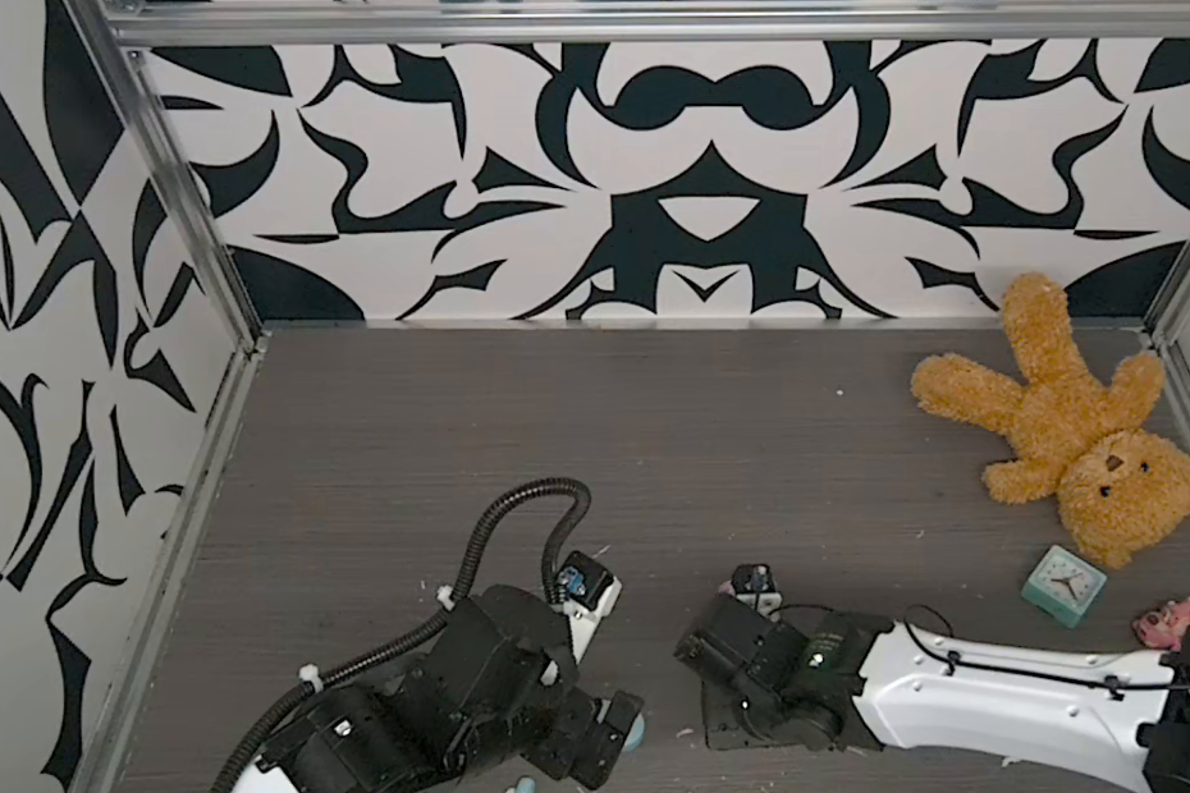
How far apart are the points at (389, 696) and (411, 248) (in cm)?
74.5
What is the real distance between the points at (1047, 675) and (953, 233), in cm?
77.6
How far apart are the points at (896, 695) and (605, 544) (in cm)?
50.0
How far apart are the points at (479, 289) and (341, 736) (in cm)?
80.5
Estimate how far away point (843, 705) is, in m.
0.60
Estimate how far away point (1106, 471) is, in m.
0.98
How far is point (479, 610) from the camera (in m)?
0.56
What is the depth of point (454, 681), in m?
0.55
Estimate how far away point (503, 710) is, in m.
0.58
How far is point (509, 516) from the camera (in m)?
0.55
